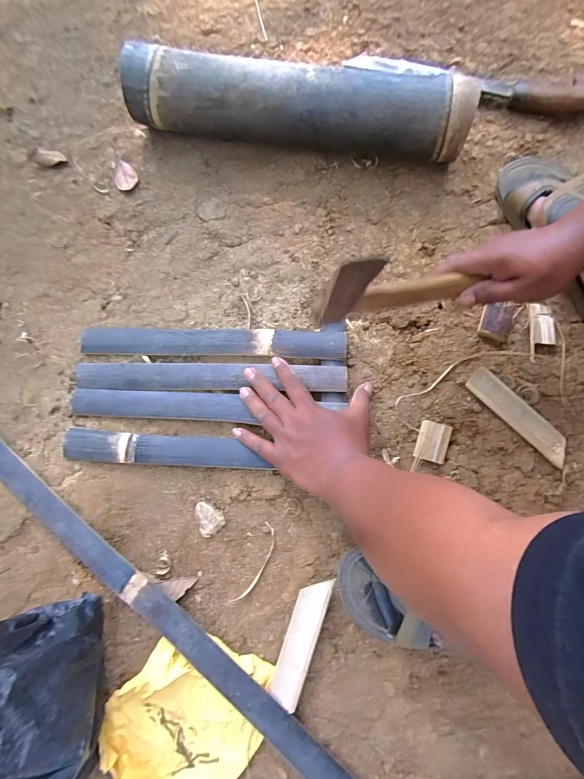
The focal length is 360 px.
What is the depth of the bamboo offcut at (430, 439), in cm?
45.3
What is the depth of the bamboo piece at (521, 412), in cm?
46.2
